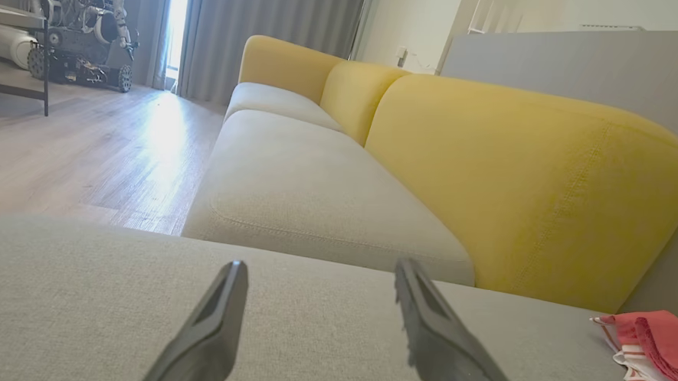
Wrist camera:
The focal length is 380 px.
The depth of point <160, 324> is 28 centimeters.
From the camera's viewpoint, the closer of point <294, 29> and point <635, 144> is point <635, 144>.
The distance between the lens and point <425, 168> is 113 centimeters.
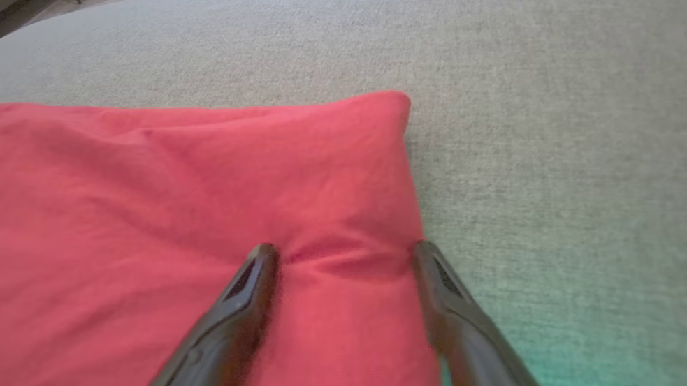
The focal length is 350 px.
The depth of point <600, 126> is 11 centimeters.
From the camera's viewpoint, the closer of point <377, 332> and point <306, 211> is point <377, 332>.
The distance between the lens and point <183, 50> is 21 centimeters.
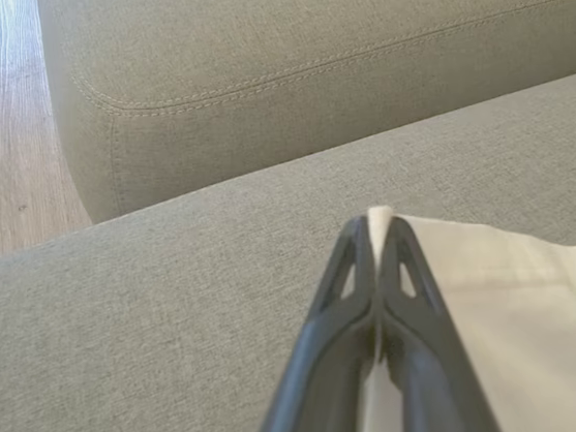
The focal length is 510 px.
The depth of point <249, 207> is 27 centimeters.
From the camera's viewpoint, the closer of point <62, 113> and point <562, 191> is point <562, 191>.
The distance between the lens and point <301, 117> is 40 centimeters.
